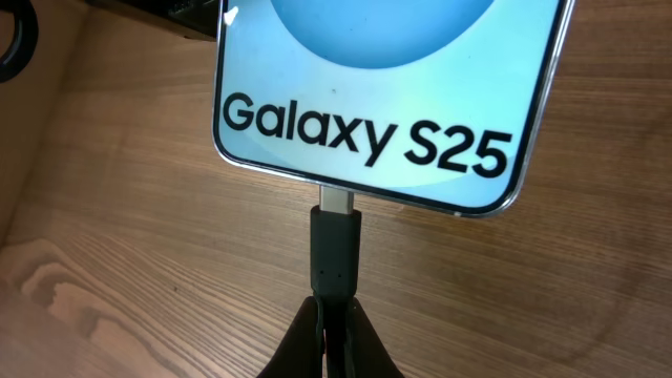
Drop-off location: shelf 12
1. Which has more distance from the camera: point x=40, y=315 or the charger at x=336, y=247? Answer in a sentence.
Point x=40, y=315 is further.
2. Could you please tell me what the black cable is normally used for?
It is normally used to charge a device or transfer data.
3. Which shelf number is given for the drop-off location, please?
Shelf 12
4. I'd like the distance from the camera to point x=553, y=319. (Unit: inches) Answer in a sentence.
Point x=553, y=319 sits about 10.3 inches away.
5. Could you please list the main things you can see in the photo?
A phone, a black cable, a wooden surface, black gripper tips
6. Distance of point x=422, y=124 from the lens? (Unit: inches) Tell me briefly.
2.7 inches from the camera.
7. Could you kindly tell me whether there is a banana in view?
No, there isn't.
8. Is point x=389, y=97 farther from the camera than point x=524, y=186, or is it the other way around? Answer in a sentence.
Point x=524, y=186 is more distant.
